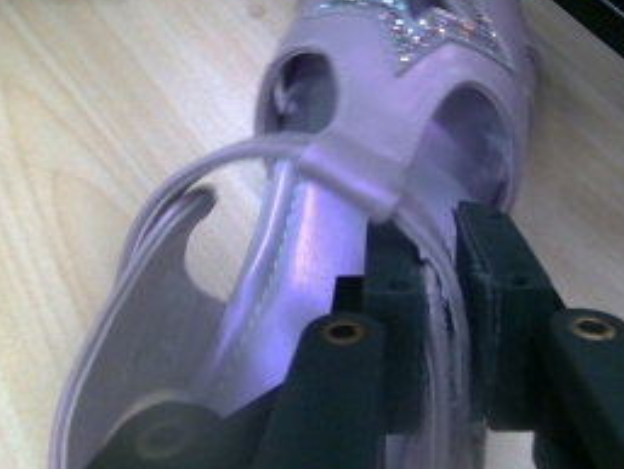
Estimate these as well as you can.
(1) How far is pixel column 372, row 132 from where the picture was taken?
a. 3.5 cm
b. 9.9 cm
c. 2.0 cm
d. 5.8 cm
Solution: b
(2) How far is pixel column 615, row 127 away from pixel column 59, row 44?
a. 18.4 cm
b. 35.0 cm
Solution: a
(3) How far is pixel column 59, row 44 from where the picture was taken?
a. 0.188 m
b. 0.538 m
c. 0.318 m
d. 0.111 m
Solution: a
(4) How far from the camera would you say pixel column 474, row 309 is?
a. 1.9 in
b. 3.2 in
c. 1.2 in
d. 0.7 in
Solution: b
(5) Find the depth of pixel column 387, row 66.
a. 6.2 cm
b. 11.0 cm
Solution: b
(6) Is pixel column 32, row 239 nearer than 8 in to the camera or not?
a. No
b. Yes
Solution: b
